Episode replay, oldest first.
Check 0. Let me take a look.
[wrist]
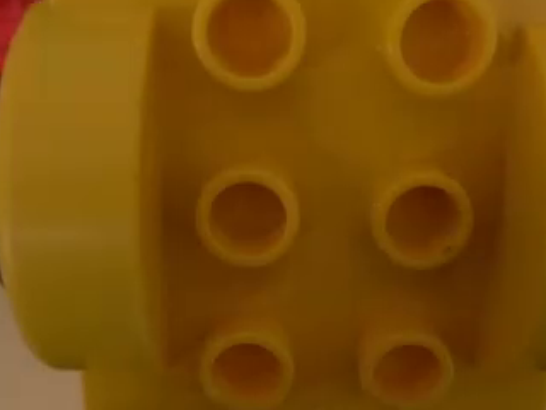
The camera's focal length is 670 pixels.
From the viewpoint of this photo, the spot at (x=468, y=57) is 5.5 cm away.
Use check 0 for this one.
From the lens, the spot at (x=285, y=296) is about 6.2 cm away.
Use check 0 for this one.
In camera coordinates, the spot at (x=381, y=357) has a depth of 6.3 cm.
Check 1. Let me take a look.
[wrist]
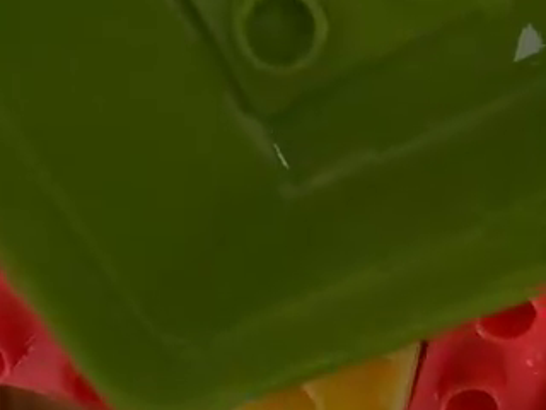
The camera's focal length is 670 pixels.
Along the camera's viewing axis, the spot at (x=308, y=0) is 7.0 cm out.
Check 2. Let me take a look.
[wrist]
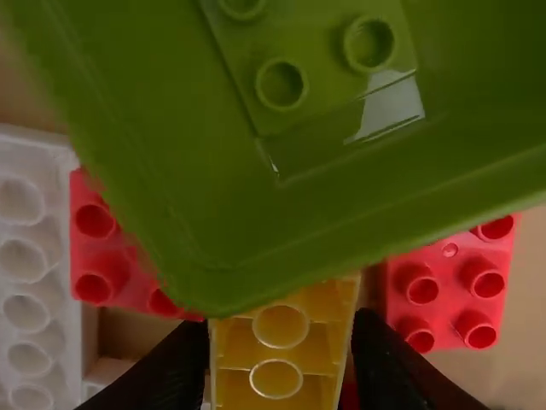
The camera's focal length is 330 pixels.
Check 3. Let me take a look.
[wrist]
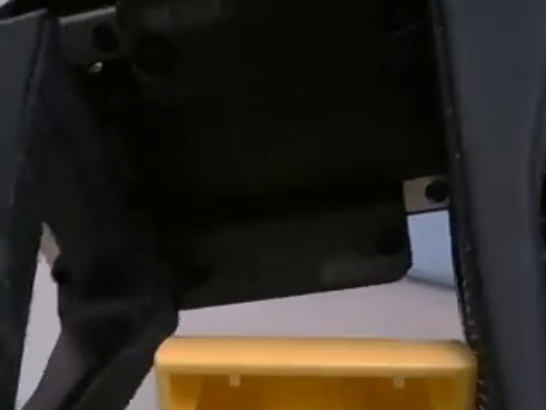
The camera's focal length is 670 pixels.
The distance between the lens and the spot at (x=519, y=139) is 7.7 cm.
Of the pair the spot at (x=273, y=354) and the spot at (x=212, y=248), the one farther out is the spot at (x=212, y=248).
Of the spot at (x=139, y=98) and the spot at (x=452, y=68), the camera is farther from the spot at (x=139, y=98).
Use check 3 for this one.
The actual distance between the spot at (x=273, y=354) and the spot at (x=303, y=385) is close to 0.5 cm.
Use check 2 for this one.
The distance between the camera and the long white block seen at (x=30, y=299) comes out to 9.2 cm.
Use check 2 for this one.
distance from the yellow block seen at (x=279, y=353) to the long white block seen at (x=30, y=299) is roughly 7.2 cm
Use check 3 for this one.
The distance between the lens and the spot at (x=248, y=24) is 11.3 cm.
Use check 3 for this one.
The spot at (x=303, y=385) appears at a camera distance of 7.1 cm.
